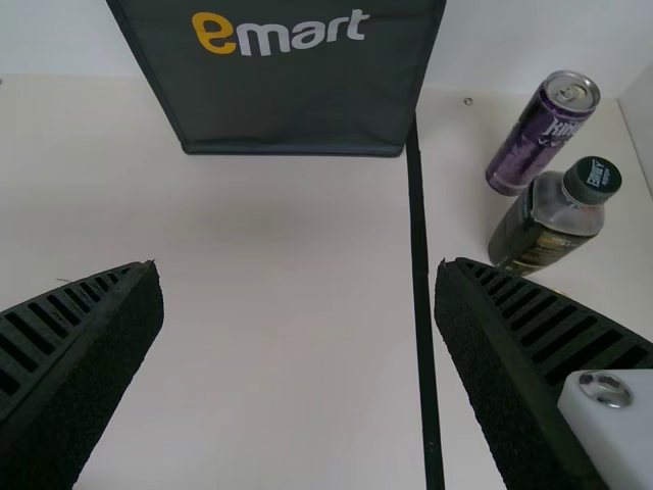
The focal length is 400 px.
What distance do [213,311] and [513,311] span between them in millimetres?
397

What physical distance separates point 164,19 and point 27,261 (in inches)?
12.89

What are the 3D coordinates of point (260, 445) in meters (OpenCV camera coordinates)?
(-0.065, 0.196, 0.389)

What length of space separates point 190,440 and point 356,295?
22.4 cm

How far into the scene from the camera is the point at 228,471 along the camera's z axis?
0.379m

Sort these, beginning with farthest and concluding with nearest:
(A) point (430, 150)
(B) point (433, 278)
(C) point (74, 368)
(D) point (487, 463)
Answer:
1. (A) point (430, 150)
2. (B) point (433, 278)
3. (D) point (487, 463)
4. (C) point (74, 368)

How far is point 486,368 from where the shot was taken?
8.1cm

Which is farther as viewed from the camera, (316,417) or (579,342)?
(316,417)

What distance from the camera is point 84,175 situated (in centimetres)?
51.7

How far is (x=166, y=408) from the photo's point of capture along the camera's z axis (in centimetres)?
40.1

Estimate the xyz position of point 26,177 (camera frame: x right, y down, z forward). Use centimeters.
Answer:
(-39.0, -8.7, 51.3)

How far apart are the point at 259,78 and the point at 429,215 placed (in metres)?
0.256

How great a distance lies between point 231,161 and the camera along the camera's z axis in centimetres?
52.9

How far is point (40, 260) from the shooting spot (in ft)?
1.525

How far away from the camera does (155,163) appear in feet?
1.726

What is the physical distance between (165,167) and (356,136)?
0.252 m

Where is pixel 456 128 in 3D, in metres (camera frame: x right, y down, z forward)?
(0.182, -0.163, 0.561)

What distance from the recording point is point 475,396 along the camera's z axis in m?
0.086

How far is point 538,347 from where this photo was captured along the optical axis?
75 mm

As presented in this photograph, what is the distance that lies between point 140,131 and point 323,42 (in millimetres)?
317

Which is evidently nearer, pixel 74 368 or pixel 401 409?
pixel 74 368

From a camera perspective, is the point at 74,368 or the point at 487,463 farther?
the point at 487,463

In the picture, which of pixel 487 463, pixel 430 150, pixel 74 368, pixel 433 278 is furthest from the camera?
pixel 430 150
